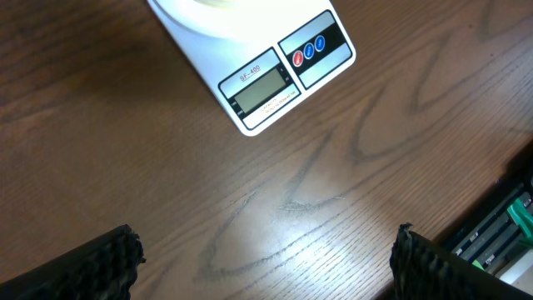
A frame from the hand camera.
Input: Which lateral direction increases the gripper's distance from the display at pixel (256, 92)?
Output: right
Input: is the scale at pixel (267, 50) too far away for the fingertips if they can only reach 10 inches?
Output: No.
